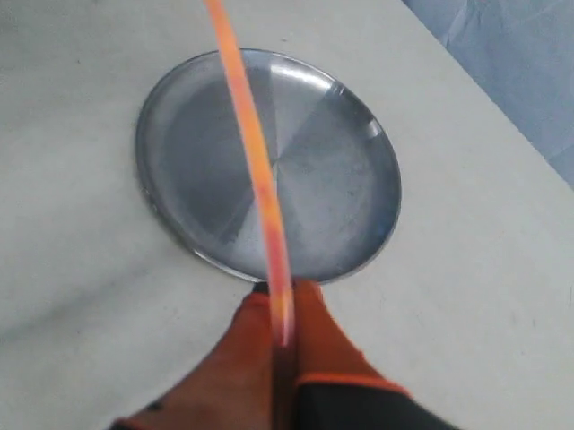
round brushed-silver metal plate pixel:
(341, 179)
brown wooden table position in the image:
Not visible.
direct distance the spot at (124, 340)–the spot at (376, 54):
46.2cm.
